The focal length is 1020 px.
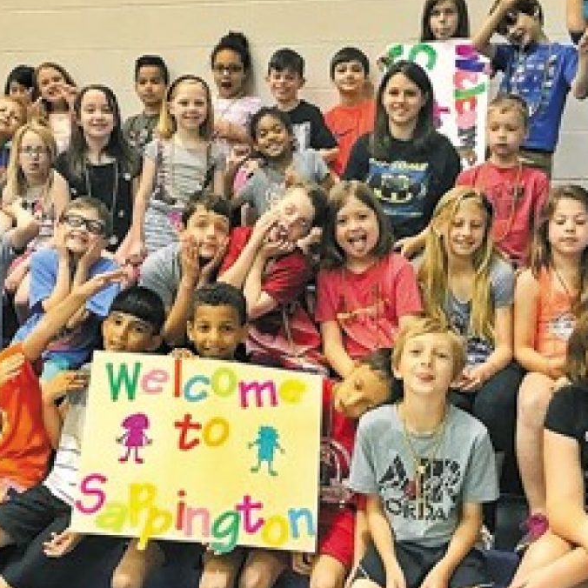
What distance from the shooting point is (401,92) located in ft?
10.9

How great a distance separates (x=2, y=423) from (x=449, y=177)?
64.5 inches

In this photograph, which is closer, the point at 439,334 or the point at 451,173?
the point at 439,334

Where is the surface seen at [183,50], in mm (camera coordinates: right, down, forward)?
(-574, -1259, 5262)

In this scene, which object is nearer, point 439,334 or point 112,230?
point 439,334

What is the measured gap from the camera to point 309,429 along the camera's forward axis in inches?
94.8

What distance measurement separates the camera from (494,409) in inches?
102

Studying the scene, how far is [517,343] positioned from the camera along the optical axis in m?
2.74

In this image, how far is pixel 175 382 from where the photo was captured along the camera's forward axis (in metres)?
2.47

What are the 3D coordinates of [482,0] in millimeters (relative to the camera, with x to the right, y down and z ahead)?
(848, -1323, 4623)

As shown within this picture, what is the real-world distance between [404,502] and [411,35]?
307 cm

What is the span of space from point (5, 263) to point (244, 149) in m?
1.23

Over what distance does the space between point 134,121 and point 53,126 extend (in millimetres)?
402

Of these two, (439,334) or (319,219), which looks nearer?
(439,334)

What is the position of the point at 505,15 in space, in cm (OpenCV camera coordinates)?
(84, -111, 409)

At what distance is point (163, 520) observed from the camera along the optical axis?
236 centimetres

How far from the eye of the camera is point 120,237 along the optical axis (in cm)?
395

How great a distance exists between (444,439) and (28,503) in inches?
41.5

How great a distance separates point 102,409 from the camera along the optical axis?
247cm

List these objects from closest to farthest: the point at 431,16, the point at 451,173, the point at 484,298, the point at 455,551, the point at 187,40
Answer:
the point at 455,551 → the point at 484,298 → the point at 451,173 → the point at 431,16 → the point at 187,40

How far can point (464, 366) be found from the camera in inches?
94.3

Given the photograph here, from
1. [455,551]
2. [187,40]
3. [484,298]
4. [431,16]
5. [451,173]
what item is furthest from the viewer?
[187,40]

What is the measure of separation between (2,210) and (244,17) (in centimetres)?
193
